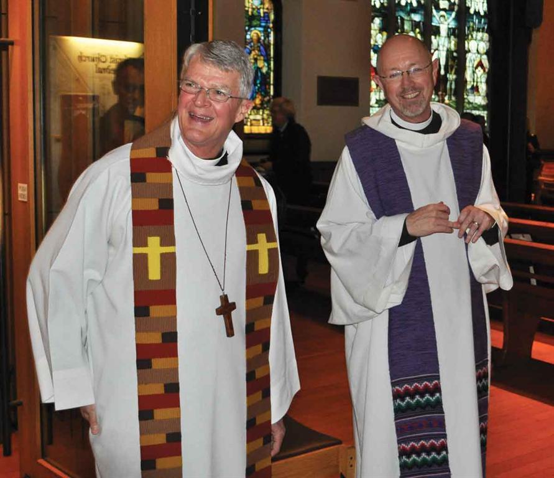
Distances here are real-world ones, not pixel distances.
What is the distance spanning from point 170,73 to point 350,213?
82 cm

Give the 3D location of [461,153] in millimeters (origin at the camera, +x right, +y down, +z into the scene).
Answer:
(672, -312, 3365)

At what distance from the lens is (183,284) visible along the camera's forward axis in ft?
7.97

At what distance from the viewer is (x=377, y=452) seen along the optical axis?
325 centimetres

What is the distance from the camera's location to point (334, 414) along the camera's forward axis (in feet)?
16.7

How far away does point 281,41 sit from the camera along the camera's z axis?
13438 mm

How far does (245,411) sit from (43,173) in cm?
179

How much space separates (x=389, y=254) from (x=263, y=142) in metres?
9.85

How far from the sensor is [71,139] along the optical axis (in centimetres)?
377

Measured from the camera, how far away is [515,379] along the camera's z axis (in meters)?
5.92

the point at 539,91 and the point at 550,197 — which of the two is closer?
the point at 550,197

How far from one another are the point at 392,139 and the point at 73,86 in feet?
4.34

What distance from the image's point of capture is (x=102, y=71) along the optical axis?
3580mm

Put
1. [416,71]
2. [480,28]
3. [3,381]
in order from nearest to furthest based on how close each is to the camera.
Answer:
[416,71] → [3,381] → [480,28]

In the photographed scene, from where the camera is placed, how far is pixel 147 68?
333cm

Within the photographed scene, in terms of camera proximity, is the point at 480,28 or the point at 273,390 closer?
the point at 273,390

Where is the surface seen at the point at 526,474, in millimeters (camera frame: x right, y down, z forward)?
(1162, 1096, 4293)

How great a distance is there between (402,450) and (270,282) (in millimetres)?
987

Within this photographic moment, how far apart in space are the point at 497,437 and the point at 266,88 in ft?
30.8

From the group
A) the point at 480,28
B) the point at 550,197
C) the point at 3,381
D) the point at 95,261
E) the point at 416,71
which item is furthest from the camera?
the point at 480,28

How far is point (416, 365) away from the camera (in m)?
3.23

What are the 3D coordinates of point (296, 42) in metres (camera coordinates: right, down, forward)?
(0.28, -2.80, 13.14)

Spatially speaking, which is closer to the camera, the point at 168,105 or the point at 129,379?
the point at 129,379
